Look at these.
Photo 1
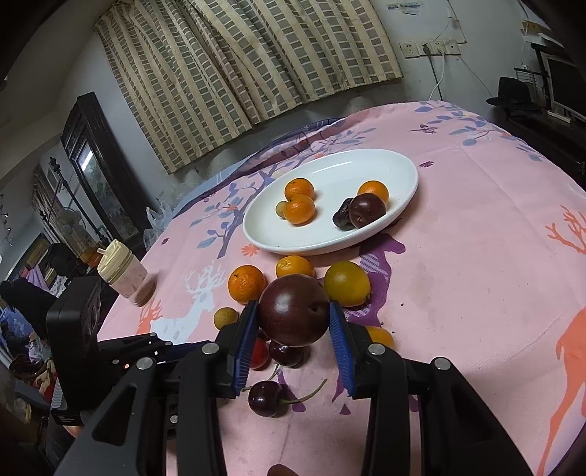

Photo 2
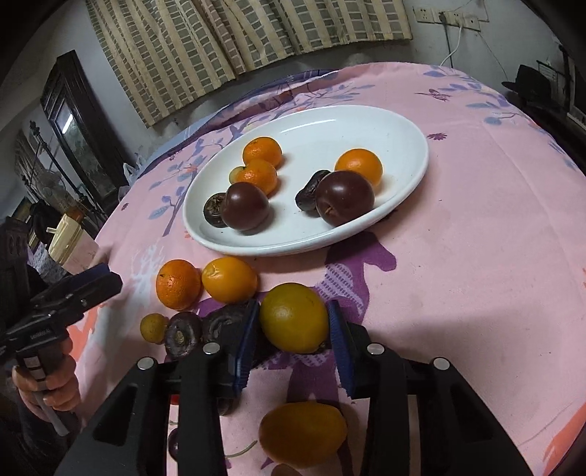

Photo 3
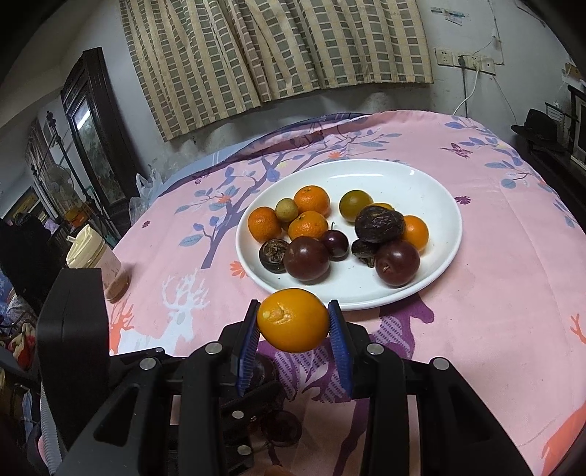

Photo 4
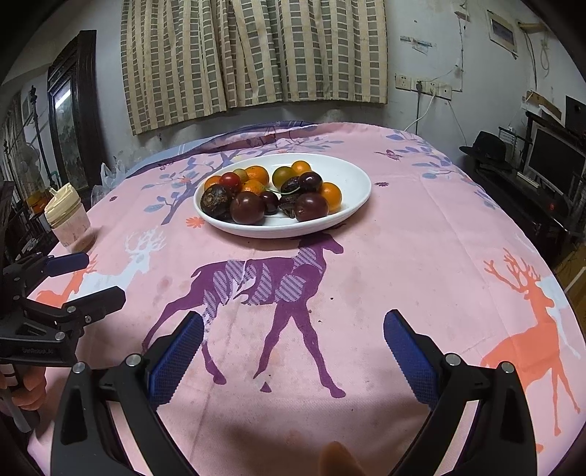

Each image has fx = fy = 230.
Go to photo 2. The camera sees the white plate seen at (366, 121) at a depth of 23.9 cm.
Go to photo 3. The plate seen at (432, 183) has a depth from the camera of 23.9 cm.
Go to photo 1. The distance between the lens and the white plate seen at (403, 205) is 20.5 cm.
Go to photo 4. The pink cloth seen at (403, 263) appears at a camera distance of 21.2 cm.
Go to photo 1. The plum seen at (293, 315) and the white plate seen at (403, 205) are 16.3 cm apart.
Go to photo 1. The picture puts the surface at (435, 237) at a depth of 19.5 cm.
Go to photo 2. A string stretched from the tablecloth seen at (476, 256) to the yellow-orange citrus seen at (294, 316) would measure 12.4 cm.
